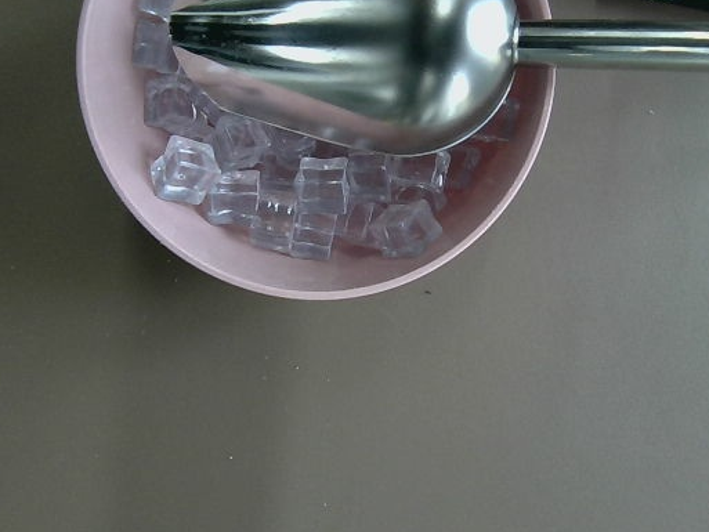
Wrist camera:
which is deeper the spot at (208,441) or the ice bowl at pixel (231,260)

spot at (208,441)

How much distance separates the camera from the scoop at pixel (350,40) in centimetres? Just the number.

25.3

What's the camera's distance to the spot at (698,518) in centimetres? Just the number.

36.5

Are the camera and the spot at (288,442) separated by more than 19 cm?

yes

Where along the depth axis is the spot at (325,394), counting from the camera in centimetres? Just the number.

36.8

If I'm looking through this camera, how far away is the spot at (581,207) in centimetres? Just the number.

36.2

